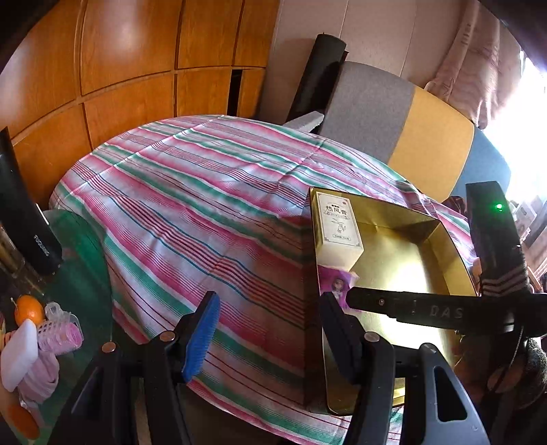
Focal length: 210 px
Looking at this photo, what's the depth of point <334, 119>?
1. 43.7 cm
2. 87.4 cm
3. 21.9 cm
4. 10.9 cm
2
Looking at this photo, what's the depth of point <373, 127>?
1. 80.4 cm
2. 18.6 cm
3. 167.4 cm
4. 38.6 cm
1
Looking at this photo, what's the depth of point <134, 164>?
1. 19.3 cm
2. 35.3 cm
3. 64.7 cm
2
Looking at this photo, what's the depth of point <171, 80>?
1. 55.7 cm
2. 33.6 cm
1
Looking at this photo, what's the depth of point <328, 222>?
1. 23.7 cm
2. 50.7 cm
1
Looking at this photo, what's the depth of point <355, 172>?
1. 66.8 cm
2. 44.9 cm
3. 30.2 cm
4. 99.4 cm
2
